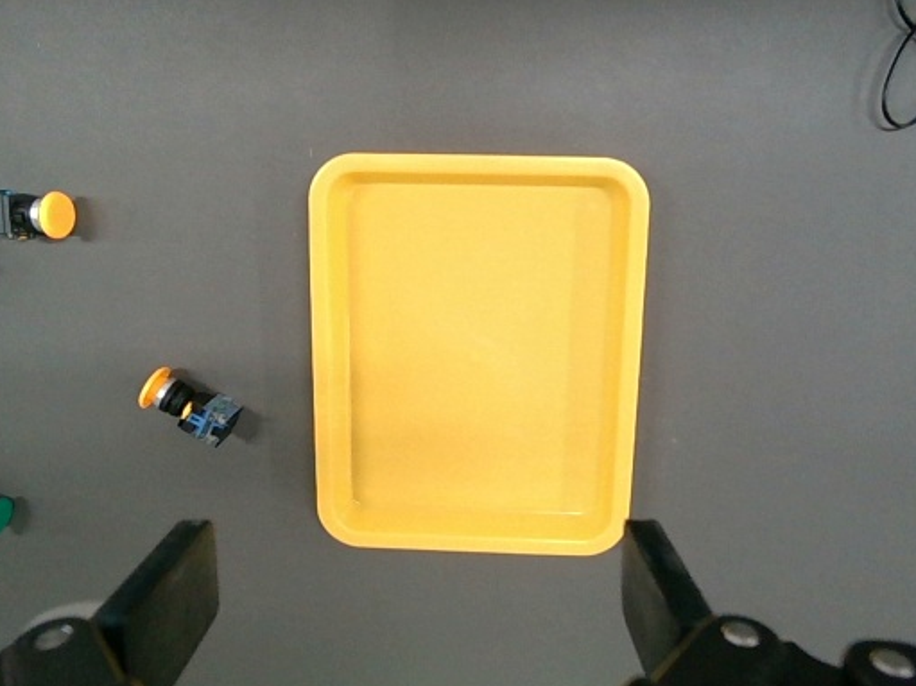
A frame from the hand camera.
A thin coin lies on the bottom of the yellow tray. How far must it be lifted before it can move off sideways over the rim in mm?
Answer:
29
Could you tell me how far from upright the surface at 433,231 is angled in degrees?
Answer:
89
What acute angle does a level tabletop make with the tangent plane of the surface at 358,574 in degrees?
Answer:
0
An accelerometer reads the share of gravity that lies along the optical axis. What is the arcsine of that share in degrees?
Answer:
76
